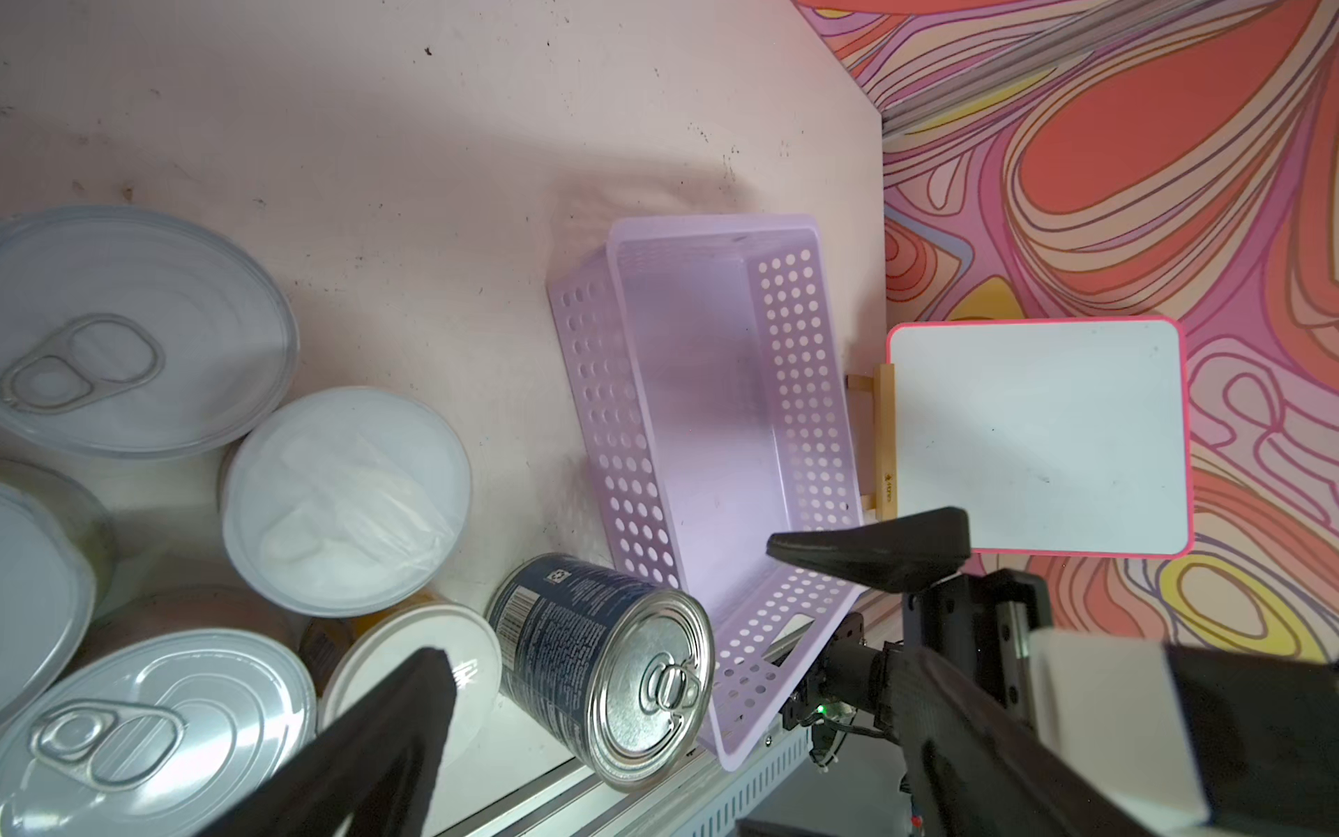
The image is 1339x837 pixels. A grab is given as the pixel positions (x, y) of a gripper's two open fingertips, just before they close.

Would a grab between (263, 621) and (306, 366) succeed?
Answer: Yes

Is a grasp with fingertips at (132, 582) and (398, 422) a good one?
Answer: No

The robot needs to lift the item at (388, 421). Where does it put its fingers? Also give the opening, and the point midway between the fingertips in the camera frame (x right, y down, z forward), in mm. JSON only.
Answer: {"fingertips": [[279, 616], [407, 389]], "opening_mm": 90, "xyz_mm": [-128, 30, 186]}

